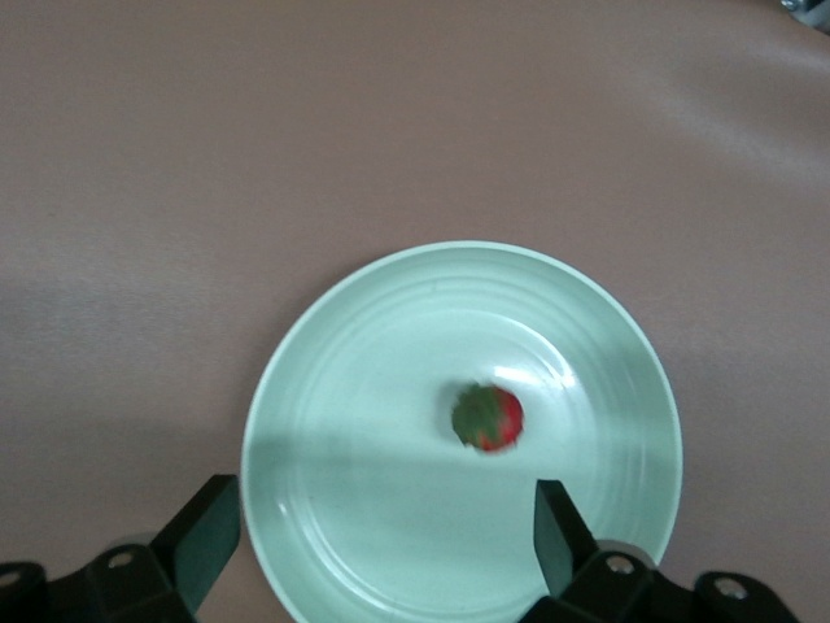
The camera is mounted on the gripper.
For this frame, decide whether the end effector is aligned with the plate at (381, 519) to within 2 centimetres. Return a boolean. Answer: False
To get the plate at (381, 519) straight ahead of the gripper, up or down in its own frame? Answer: Down.
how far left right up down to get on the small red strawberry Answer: Right by 4.1 centimetres and up by 1.3 centimetres.
